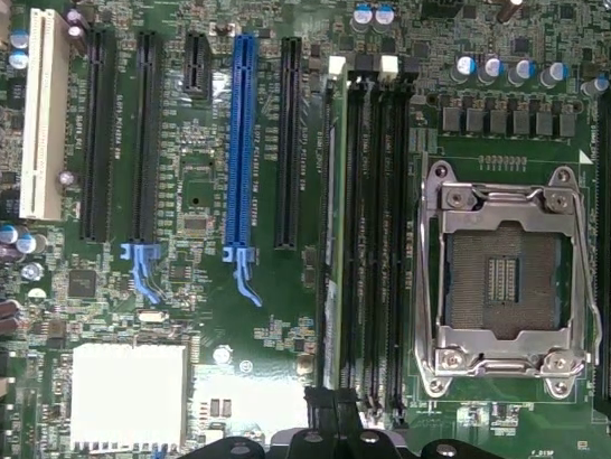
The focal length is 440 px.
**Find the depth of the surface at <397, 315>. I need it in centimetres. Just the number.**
18.9

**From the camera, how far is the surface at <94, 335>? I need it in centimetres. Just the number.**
18.8

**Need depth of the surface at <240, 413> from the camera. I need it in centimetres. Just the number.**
18.7

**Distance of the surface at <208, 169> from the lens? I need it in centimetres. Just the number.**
19.2

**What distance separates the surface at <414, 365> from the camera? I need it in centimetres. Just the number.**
19.0

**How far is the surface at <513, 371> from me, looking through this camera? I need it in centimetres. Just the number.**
18.6

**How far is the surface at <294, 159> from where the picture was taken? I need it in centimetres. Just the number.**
19.2

